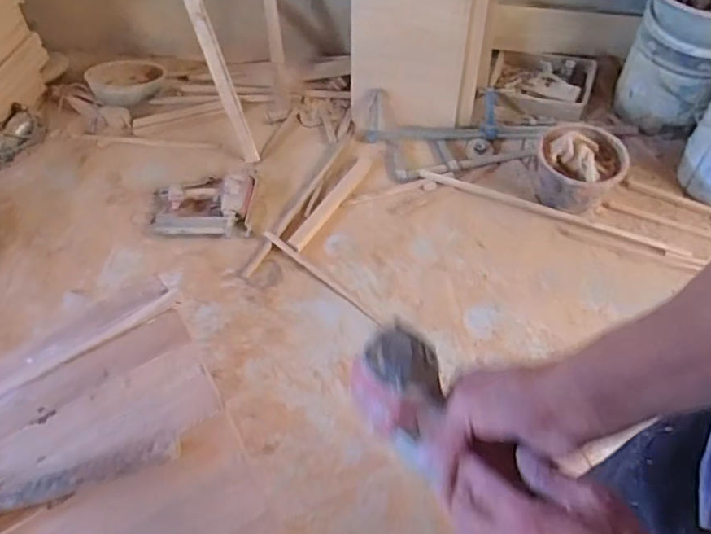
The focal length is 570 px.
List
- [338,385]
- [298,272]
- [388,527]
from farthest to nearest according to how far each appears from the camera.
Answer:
[298,272], [338,385], [388,527]

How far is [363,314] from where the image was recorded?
1.53 metres

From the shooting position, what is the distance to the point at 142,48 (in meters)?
1.94

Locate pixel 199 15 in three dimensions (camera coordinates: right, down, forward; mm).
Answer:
(-460, -739, 1576)

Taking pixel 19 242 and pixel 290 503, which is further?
pixel 19 242

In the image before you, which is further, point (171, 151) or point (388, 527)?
point (171, 151)

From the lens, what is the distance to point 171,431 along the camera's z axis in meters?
0.86

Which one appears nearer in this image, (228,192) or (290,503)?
(290,503)

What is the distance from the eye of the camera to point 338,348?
1.46 meters

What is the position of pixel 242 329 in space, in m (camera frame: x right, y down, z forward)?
(-0.298, 0.158, 1.489)

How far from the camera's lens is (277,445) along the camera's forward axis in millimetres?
1339

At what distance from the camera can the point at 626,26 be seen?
161.5cm

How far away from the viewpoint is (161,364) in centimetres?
90.3

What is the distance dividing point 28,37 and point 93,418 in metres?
1.51

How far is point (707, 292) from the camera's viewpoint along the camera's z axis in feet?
1.32

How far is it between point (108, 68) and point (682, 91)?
68.63 inches

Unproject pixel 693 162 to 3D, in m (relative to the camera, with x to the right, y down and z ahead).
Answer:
(0.903, -0.285, 1.538)

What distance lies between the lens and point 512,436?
1.401ft

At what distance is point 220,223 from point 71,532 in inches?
38.15

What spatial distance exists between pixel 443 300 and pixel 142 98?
1.20 meters

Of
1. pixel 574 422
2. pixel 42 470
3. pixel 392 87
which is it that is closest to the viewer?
pixel 574 422

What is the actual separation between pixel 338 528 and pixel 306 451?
16.9 cm

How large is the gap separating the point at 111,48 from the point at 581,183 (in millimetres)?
1637
